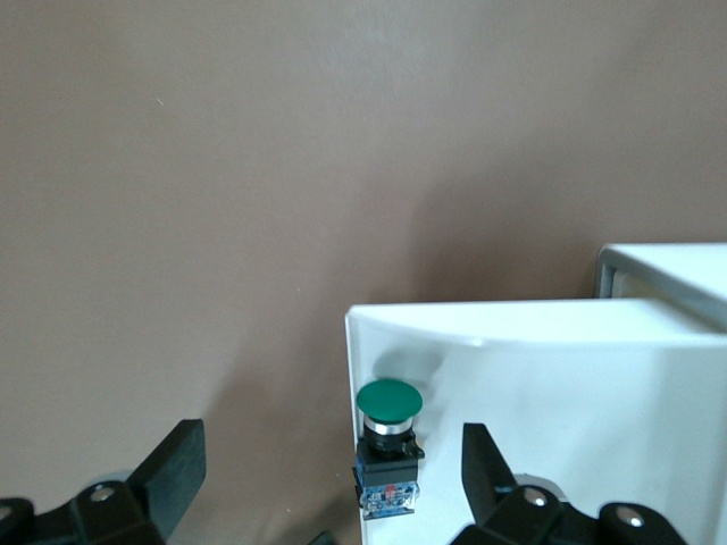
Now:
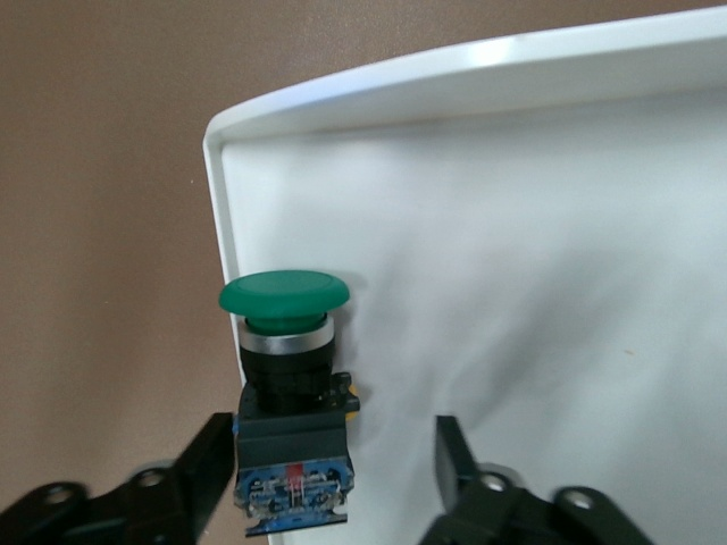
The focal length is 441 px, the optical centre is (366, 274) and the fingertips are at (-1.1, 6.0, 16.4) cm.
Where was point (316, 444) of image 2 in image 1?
[402, 475]
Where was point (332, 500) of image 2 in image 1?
[407, 502]
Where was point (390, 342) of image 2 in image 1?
[439, 415]
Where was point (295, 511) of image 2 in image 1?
[389, 507]
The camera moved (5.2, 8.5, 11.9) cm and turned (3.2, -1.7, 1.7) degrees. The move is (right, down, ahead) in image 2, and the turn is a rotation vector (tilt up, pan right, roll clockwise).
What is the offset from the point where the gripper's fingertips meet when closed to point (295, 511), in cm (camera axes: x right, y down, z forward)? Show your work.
Same point in image 1: (389, 507)
Lens distortion: small
Corrected for the turn = (389, 507) rotated by (-3.2, 1.7, -1.7) degrees = (411, 539)
Shift in x = 411 - 295 = 116 px
Pixels from centre = 411 - 366 = 45 px
Depth = (focal length · move right - pixels from centre · move ahead) / shift = (441 · 5.2 - 45 · 11.9) / 116 = (2293.2 - 535.5) / 116 = 1757.7 / 116 = 15.2 cm
Right of the camera = (x - centre x) · depth / focal length = (295 - 366) · 15.2 / 441 = -2.4 cm
Down from the camera = (y - centre y) · depth / focal length = (511 - 274) · 15.2 / 441 = 8.2 cm
Offset = (right, down, depth) - fingertips = (-2.4, 8.2, 15.2) - (-1.1, 6.0, 16.4) = (-1.3, 2.2, -1.2) cm
Would closing now pinch that exact spot? no
